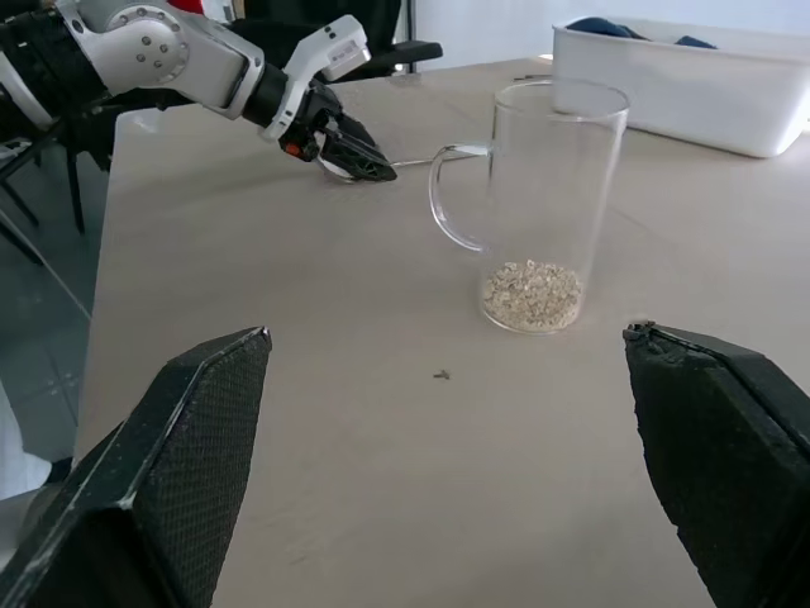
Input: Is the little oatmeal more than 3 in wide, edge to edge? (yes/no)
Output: no
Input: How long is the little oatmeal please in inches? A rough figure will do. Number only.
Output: 2
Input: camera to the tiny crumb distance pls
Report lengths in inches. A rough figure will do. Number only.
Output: 9
